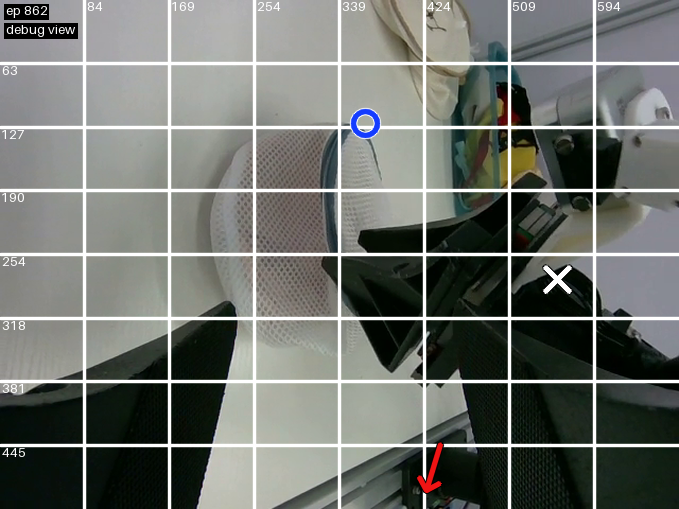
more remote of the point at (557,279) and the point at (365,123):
The point at (365,123).
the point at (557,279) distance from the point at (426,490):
43.9 centimetres.
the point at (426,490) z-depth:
52.4 centimetres.
